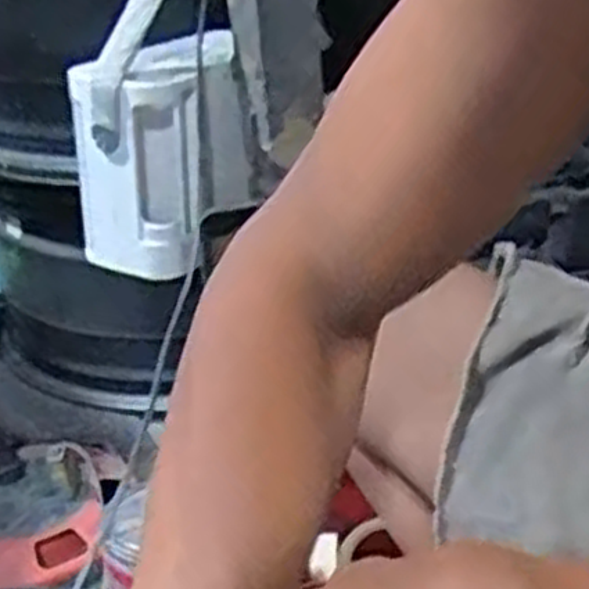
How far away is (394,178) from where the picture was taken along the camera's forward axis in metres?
0.359

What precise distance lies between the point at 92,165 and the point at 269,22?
0.558ft

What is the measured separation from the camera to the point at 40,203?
3.603 ft

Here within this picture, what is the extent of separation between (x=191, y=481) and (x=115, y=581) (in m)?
0.451

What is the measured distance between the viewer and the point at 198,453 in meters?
0.385

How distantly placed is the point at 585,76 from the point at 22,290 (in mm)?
926

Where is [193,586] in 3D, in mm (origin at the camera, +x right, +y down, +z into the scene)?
(-37, 108, 373)

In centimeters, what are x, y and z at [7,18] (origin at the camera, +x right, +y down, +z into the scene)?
(-27.6, -26.4, 100.9)

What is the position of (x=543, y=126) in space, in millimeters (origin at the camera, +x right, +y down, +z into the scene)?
(77, -51, 325)

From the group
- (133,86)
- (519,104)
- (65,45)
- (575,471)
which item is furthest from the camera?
(65,45)

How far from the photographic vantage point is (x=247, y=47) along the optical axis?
764 mm

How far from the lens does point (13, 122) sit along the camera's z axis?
1027 millimetres

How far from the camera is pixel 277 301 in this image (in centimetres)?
39.2

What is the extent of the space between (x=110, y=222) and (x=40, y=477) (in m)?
0.247

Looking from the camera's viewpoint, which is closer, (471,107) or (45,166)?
(471,107)

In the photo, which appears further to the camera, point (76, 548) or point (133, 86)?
point (76, 548)

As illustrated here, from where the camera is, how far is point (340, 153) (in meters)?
0.385

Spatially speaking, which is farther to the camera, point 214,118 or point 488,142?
point 214,118

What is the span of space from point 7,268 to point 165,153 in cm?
49.2

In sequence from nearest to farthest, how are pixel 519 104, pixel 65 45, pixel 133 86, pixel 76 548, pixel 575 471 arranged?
pixel 519 104
pixel 575 471
pixel 133 86
pixel 76 548
pixel 65 45

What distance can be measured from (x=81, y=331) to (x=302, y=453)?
0.758 m

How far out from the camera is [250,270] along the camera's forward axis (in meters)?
0.407

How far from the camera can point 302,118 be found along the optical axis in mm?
797
